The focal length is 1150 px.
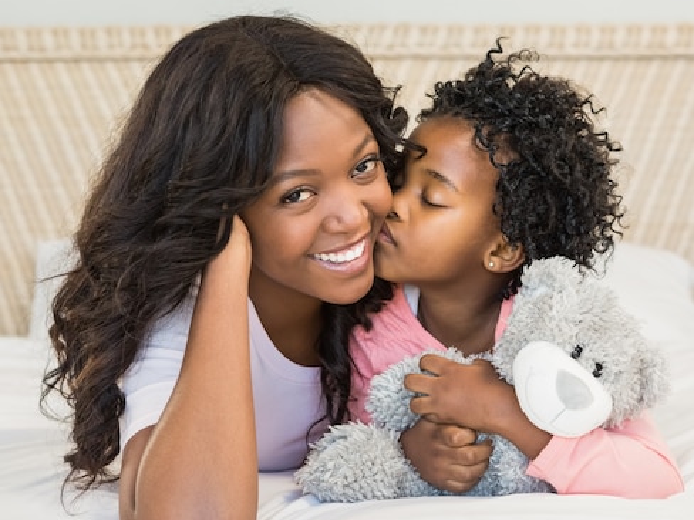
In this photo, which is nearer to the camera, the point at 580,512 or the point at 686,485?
the point at 580,512

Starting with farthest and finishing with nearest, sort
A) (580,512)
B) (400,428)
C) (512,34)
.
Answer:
(512,34)
(400,428)
(580,512)

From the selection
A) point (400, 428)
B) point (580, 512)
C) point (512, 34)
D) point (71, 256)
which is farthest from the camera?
point (512, 34)

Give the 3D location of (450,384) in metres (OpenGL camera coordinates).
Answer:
(0.11, -0.13, -1.23)

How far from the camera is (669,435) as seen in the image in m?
1.54

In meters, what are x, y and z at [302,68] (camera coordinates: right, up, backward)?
(-0.05, 0.21, -1.27)

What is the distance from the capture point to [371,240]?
4.33 feet

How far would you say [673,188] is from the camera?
266 centimetres

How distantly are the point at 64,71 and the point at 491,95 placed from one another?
165cm

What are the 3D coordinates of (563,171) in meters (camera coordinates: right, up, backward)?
(0.25, 0.10, -1.33)

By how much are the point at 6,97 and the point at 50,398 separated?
1.16 metres

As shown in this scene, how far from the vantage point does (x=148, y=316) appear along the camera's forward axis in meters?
1.29

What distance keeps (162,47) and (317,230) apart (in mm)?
1574

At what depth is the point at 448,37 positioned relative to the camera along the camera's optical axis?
2649mm

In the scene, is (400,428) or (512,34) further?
(512,34)

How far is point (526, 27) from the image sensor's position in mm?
2630

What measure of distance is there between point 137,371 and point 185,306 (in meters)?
0.09

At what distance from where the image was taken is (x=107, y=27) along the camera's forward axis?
8.97ft

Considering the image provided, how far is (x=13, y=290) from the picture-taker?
2.83m

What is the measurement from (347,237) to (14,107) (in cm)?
178

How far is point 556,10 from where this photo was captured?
2.67 metres

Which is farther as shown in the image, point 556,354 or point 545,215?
point 545,215

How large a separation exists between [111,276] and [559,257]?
499mm
